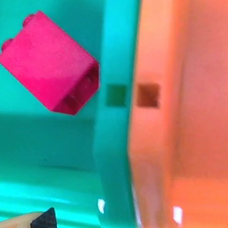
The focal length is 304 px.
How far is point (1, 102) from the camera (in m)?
0.176
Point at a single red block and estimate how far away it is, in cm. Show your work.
Position in the image: (48, 73)
Opposite edges: (16, 34), (88, 99)
Apparent span = sqrt((88 - 16)^2 + (99 - 34)^2) = 97 px
Real span: about 4.6 cm
Distance from the camera = focal length * real span / apparent span = 304 * 4.6 / 97 = 14.4 cm
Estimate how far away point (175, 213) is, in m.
0.115
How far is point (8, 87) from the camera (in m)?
0.177
